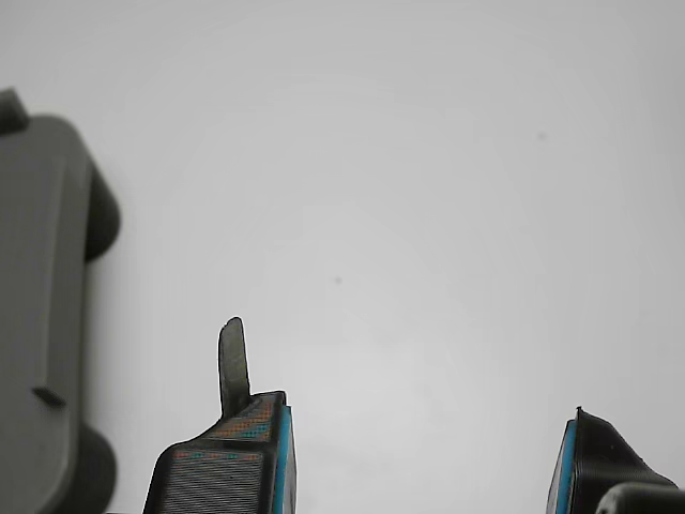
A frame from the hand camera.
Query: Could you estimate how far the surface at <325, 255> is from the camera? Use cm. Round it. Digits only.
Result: 31
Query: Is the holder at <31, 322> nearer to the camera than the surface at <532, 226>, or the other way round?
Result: holder at <31, 322>
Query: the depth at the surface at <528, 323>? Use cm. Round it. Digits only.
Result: 30
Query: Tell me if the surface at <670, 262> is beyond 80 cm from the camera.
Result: No.
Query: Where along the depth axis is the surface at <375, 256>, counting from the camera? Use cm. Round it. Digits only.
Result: 31
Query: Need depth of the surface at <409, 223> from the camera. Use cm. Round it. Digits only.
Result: 32
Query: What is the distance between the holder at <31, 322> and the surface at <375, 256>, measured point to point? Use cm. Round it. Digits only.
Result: 15
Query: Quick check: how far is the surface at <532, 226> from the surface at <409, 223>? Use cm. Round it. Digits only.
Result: 5
